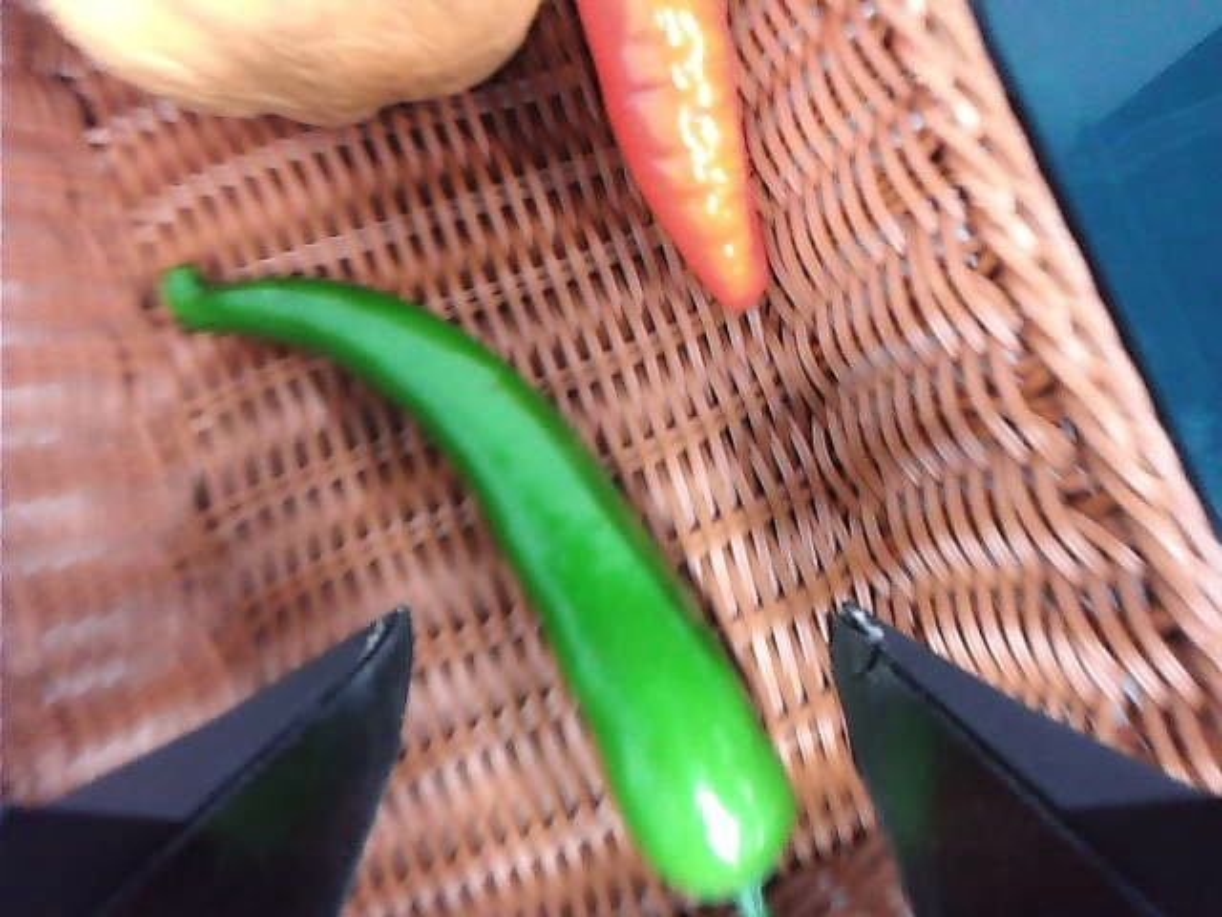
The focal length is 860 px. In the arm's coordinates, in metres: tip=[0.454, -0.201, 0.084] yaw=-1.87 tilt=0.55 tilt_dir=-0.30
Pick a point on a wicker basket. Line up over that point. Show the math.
Wicker basket: pixel (923, 438)
Going straight down, the gripper lands at: (625, 634)
Offset right in the picture: about 0.059 m
Offset up in the picture: about 0.038 m
Picture right, in the arm's axes = (cos(yaw), sin(yaw)) = (cos(-1.87), sin(-1.87)) = (-0.295, -0.956)
Picture up, in the arm's axes = (-sin(yaw), cos(yaw)) = (0.956, -0.295)
Move = offset right * picture right + offset up * picture up = 0.059 * (-0.295, -0.956) + 0.038 * (0.956, -0.295) = (0.019, -0.068) m
Goal = tip + move = (0.454, -0.201) + (0.019, -0.068) = (0.473, -0.269) m
Length of the move = sqrt(0.019^2 + (-0.068)^2) = 0.071 m
Lined up to begin with (within 0.02 m)? 0.071 >= 0.02, so no
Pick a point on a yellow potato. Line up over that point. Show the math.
Yellow potato: pixel (319, 62)
Going straight down, the gripper lands at: (625, 634)
Offset right in the picture: about -0.057 m
Offset up in the picture: about 0.107 m
Picture right, in the arm's axes = (cos(yaw), sin(yaw)) = (cos(-1.87), sin(-1.87)) = (-0.295, -0.956)
Picture up, in the arm's axes = (-sin(yaw), cos(yaw)) = (0.956, -0.295)
Move = offset right * picture right + offset up * picture up = -0.057 * (-0.295, -0.956) + 0.107 * (0.956, -0.295) = (0.119, 0.023) m
Goal = tip + move = (0.454, -0.201) + (0.119, 0.023) = (0.573, -0.178) m
Length of the move = sqrt(0.119^2 + 0.023^2) = 0.121 m
Lined up to begin with (within 0.02 m)? 0.121 >= 0.02, so no
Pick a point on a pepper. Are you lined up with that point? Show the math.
Pepper: pixel (663, 52)
Going straight down, the gripper lands at: (625, 634)
Offset right in the picture: about 0.008 m
Offset up in the picture: about 0.113 m
Picture right, in the arm's axes = (cos(yaw), sin(yaw)) = (cos(-1.87), sin(-1.87)) = (-0.295, -0.956)
Picture up, in the arm's axes = (-sin(yaw), cos(yaw)) = (0.956, -0.295)
Move = offset right * picture right + offset up * picture up = 0.008 * (-0.295, -0.956) + 0.113 * (0.956, -0.295) = (0.106, -0.041) m
Goal = tip + move = (0.454, -0.201) + (0.106, -0.041) = (0.560, -0.242) m
Length of the move = sqrt(0.106^2 + (-0.041)^2) = 0.114 m
Lined up (within 0.02 m)? 0.114 >= 0.02, so no
